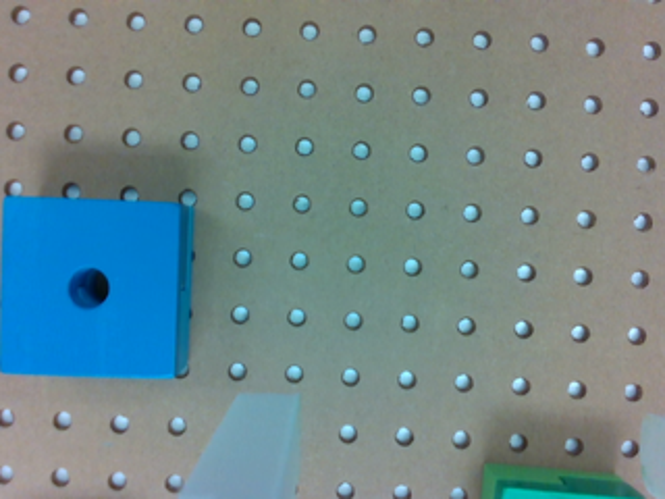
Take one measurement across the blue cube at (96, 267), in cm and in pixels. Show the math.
Physical size ≈ 6.9 cm
Edge pixels: (93, 374), (99, 199)
Size in pixels = √((99 − 93)² + (374 − 199)²) = 175 px
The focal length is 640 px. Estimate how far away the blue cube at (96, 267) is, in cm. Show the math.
Distance from the camera = focal length × physical size ÷ size in pixels = 640 × 6.9 ÷ 175 = 25.2 cm
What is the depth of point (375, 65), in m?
0.284
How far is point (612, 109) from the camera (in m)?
0.285
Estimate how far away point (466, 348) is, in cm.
28.5
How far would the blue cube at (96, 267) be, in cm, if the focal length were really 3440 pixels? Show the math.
Distance from the camera = focal length × physical size ÷ size in pixels = 3440 × 6.9 ÷ 175 = 135.6 cm
